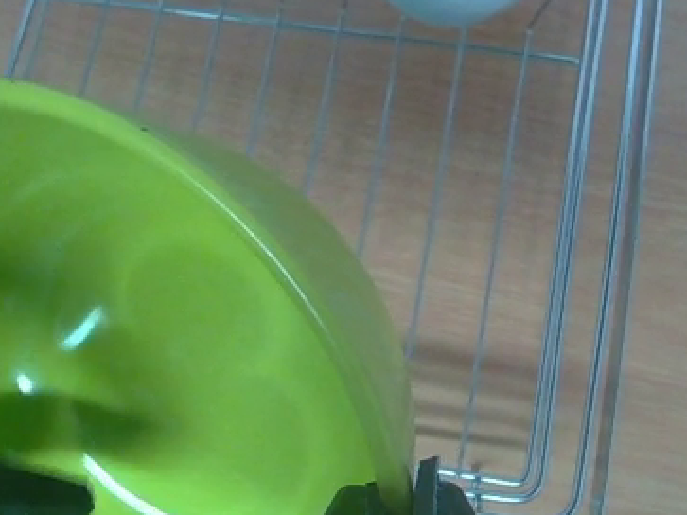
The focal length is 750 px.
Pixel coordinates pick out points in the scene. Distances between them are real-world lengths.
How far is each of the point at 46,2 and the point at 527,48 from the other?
10.29 inches

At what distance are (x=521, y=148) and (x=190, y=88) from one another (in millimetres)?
174

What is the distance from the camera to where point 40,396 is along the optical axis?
0.151m

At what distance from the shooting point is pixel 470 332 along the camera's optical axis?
0.346 metres

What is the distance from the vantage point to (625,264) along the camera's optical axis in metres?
0.343

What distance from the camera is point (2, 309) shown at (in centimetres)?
14.4

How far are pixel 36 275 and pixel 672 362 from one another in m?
0.283

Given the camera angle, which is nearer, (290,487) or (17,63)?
(290,487)

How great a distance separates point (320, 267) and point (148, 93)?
0.327m

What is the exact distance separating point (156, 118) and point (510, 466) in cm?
24.7

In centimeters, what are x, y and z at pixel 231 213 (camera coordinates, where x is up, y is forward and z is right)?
(0.5, 8.5, -1.2)

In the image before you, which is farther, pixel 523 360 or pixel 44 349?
pixel 523 360

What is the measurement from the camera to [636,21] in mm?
363

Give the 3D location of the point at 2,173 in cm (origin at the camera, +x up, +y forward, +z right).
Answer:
(1.4, 12.4, -5.5)

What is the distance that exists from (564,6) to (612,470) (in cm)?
23.0

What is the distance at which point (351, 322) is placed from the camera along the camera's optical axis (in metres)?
0.092

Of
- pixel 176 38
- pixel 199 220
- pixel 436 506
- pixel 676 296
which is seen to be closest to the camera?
pixel 436 506

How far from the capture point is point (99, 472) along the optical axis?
153mm

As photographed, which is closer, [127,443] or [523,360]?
[127,443]

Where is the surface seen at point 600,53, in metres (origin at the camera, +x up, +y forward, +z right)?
(0.102, 0.364, 0.129)

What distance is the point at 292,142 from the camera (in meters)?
0.379

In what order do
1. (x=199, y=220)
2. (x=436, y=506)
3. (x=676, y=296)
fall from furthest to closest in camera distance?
(x=676, y=296), (x=199, y=220), (x=436, y=506)

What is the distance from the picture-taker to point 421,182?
365 millimetres
